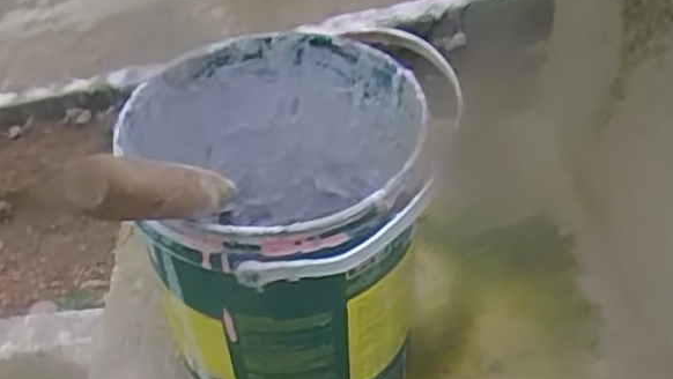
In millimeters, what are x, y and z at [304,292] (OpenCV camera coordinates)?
(-16, 52, 363)

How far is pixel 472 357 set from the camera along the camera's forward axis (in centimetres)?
51.2

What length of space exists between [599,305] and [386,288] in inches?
8.14

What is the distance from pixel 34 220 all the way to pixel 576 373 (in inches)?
49.18

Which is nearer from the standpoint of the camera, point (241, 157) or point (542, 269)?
point (241, 157)

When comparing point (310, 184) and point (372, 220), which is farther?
point (310, 184)

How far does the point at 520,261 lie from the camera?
0.575 m

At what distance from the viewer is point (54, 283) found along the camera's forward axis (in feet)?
4.482

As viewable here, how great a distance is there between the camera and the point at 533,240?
58.7 centimetres

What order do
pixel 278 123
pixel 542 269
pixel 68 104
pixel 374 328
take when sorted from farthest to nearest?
1. pixel 68 104
2. pixel 542 269
3. pixel 278 123
4. pixel 374 328

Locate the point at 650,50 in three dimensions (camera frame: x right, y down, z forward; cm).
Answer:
(19.4, -8.6, 46.9)

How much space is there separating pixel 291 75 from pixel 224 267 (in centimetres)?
16.7

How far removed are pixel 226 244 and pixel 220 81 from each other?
15.4cm

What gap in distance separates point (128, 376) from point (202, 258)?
0.648ft

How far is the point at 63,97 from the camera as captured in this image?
5.568 ft

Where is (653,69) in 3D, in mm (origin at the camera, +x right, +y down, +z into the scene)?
(194, -74, 465)

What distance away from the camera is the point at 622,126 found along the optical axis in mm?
525

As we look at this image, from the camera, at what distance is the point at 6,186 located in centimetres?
156.5

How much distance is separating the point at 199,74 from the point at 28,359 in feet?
1.614

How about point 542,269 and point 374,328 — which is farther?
point 542,269

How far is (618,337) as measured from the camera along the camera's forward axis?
509 millimetres

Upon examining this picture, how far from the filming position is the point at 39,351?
784 millimetres

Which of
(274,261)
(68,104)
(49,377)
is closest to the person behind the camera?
(274,261)
